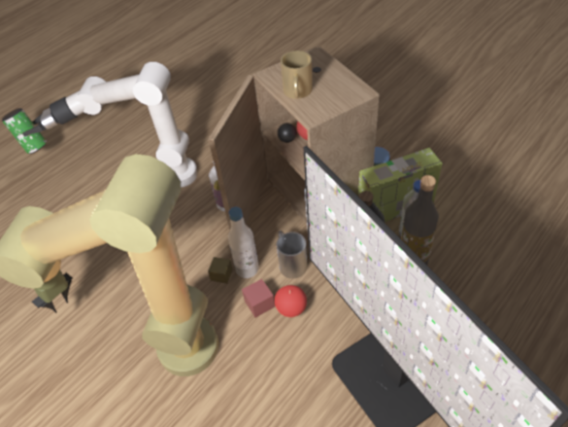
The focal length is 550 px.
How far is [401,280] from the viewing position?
91.1cm

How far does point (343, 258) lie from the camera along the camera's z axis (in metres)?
1.095

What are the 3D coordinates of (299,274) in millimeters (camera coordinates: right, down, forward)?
(39, 155, 1396)

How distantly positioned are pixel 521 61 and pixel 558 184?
22.36 inches

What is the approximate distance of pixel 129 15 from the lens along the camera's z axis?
2271 millimetres

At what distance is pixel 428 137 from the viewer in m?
1.693

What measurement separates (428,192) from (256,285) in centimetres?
46.0

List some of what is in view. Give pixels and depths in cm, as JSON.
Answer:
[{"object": "bottle", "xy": [242, 245], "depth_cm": 130.8}, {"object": "mug", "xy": [296, 78], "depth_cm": 120.2}, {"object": "box", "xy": [398, 180], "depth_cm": 138.4}, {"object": "cube", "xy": [258, 298], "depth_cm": 131.1}]

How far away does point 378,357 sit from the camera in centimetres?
124.6

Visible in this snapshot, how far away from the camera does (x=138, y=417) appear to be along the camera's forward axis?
3.957ft

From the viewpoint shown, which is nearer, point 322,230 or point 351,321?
point 322,230

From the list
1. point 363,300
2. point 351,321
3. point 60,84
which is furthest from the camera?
point 60,84

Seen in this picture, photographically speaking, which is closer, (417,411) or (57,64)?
(417,411)

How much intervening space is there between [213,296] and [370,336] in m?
0.400

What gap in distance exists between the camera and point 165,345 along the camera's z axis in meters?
1.168

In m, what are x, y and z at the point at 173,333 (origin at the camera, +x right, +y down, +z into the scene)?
(-0.224, 0.242, 1.119)

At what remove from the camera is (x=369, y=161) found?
4.628 feet

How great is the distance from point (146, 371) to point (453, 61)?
4.691 ft
